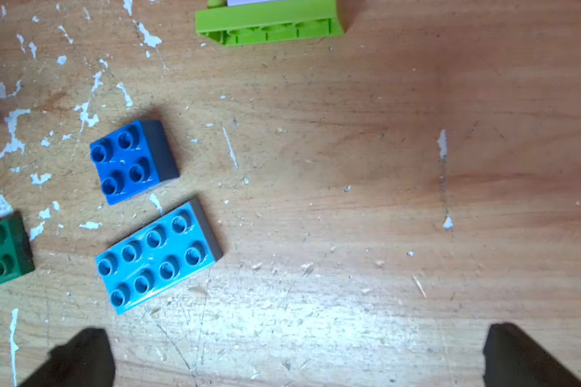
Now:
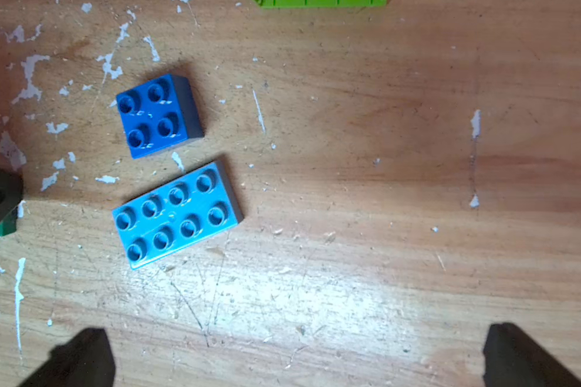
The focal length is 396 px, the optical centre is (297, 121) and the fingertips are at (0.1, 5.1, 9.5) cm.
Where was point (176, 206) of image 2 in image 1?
[155, 249]
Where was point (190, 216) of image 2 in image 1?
[168, 257]
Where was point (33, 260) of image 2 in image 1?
[25, 310]
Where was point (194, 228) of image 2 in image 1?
[173, 269]
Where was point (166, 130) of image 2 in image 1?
[138, 175]
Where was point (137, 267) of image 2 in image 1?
[122, 311]
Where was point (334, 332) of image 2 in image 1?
[319, 365]
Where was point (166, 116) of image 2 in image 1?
[138, 161]
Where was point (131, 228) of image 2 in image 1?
[113, 273]
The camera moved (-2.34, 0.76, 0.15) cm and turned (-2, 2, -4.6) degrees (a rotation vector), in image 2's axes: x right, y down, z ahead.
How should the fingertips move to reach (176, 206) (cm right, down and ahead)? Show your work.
In image 1: (155, 249)
Lens distortion: small
Corrected for the turn = (155, 249) rotated by (2, -2, 4.6) degrees = (131, 223)
Parallax in x = 131 - 176 = -45 px
Pixels from centre = 131 - 297 = -166 px
Depth = (focal length × move right - pixels from centre × move ahead) / parallax = (396 × (-2.34) - (-166) × 0.15) / (-45) = (-926.64 - (-24.9)) / (-45) = -901.74 / (-45) = 20.0 cm
Right of the camera ≈ -6.1 cm
Down from the camera ≈ 4.0 cm
Offset = (right, down, depth) - fingertips = (-6.1, 4.0, 20.0) - (0.1, 5.1, 9.5) = (-6.2, -1.1, 10.5) cm
Would the fingertips close on that exact spot? no
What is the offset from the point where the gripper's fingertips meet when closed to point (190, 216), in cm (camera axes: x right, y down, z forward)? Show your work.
In image 1: (168, 257)
Lens distortion: small
Corrected for the turn = (168, 257) rotated by (2, -2, 4.6) degrees = (144, 232)
Parallax in x = 144 - 190 = -46 px
Pixels from centre = 144 - 297 = -153 px
Depth = (focal length × move right - pixels from centre × move ahead) / parallax = (396 × (-2.34) - (-153) × 0.15) / (-46) = (-926.64 - (-22.95)) / (-46) = -903.69 / (-46) = 19.6 cm
Right of the camera ≈ -5.3 cm
Down from the camera ≈ 4.4 cm
Offset = (right, down, depth) - fingertips = (-5.3, 4.4, 19.6) - (0.1, 5.1, 9.5) = (-5.4, -0.7, 10.1) cm
Would the fingertips close on that exact spot? no
